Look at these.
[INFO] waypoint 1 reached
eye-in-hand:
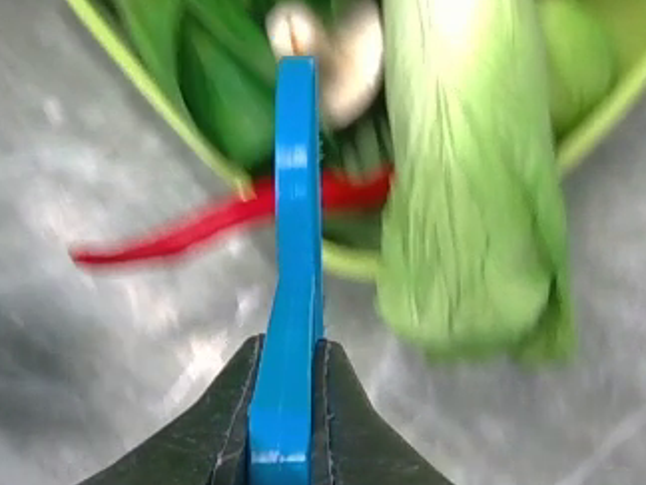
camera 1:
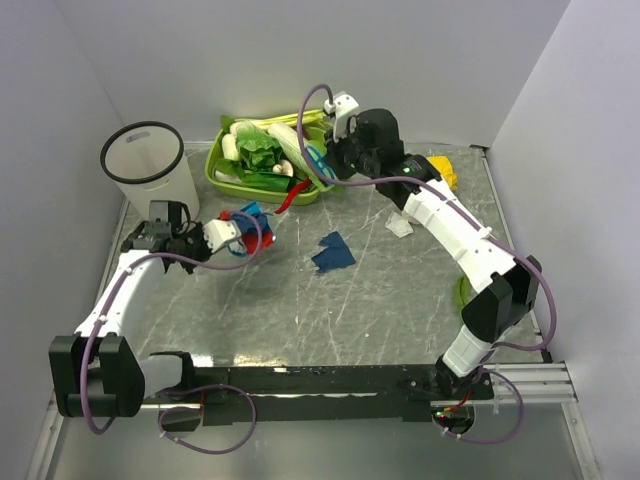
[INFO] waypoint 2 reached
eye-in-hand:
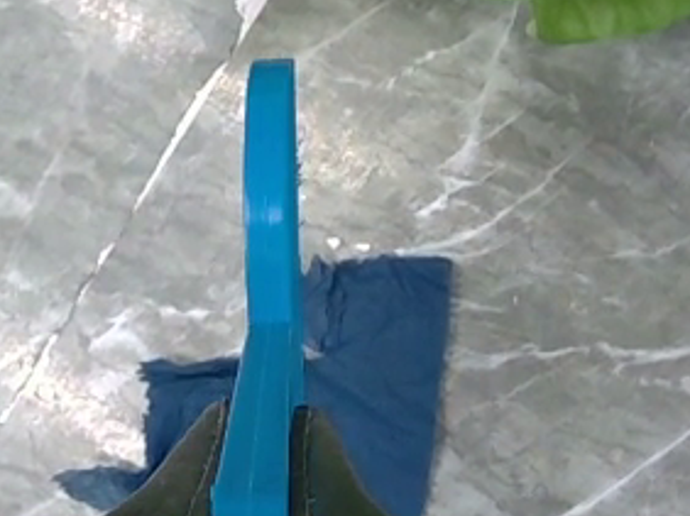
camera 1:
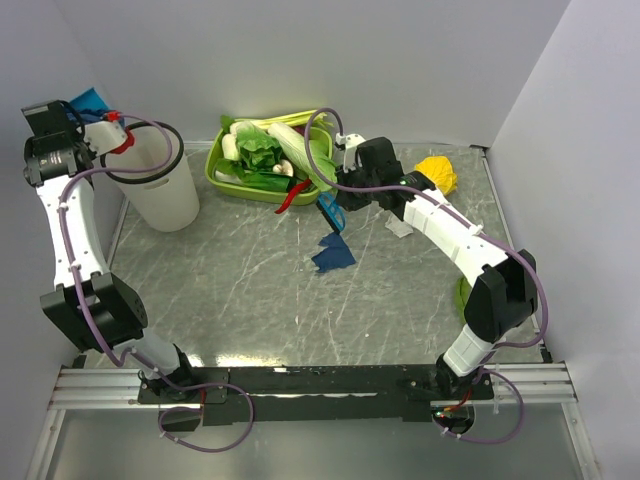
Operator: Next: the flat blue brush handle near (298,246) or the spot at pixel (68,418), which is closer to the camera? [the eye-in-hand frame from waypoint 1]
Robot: flat blue brush handle near (298,246)
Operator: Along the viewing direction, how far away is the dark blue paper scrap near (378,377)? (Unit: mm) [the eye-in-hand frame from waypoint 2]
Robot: 339
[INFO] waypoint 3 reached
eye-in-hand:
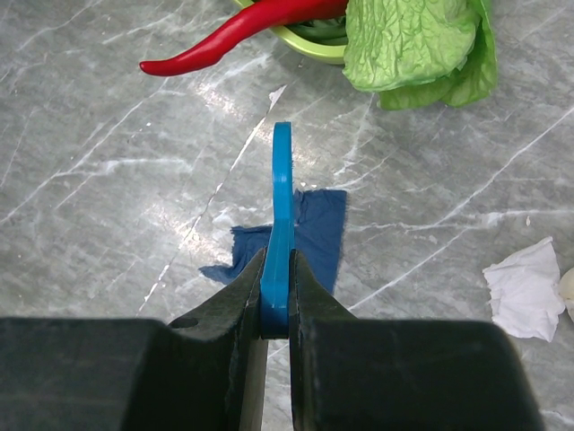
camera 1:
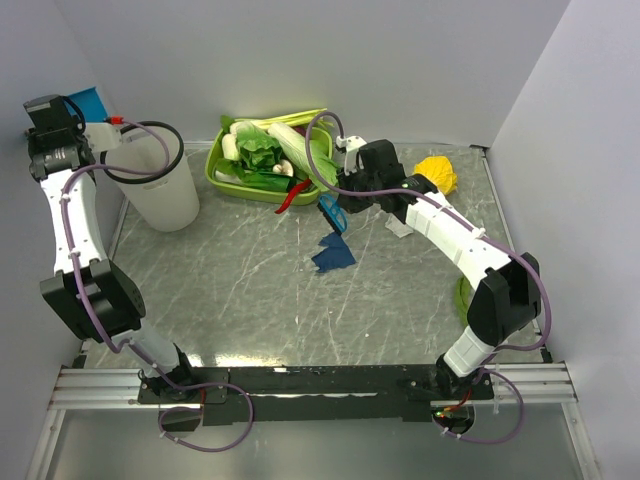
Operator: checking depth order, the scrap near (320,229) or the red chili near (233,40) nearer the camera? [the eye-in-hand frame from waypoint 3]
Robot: red chili
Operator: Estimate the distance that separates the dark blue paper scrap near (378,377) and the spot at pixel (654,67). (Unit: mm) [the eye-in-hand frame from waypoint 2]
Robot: 142
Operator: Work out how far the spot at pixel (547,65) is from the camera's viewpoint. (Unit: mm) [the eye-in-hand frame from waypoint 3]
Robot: 312
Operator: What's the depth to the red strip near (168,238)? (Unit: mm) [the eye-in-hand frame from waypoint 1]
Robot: 373
